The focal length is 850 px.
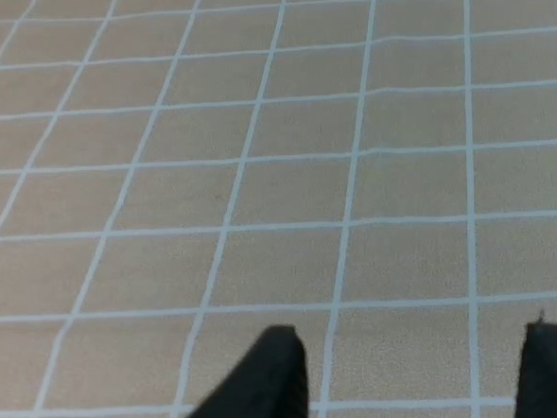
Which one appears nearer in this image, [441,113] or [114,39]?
[441,113]

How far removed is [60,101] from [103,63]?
0.031 metres

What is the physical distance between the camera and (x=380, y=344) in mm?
282

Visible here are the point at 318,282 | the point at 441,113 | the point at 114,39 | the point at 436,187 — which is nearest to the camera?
the point at 318,282

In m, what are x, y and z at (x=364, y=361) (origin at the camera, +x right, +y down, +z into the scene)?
(0.028, 0.050, 0.278)

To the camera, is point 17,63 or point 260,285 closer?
point 260,285

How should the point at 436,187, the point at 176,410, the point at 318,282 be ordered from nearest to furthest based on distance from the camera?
1. the point at 176,410
2. the point at 318,282
3. the point at 436,187

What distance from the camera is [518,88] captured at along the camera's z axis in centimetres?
35.8

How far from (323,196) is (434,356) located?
3.45 inches

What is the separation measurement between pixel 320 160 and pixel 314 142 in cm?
1.2

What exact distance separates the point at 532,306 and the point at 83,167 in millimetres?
200

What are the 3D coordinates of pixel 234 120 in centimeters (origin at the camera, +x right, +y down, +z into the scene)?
(-1.9, -3.9, 38.1)

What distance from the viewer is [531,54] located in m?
0.373

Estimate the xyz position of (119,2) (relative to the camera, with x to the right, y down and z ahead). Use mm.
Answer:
(-84, -111, 471)

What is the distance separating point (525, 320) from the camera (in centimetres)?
27.6

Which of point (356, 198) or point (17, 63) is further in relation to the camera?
point (17, 63)

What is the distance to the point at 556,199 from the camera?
1.016ft

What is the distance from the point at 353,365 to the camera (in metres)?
0.278

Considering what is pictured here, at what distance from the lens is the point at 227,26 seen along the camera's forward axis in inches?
17.18

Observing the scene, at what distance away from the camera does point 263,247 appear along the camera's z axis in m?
0.324

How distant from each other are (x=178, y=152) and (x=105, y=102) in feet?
0.188

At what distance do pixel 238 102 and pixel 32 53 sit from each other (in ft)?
0.413

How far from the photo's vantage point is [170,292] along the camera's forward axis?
0.317 meters
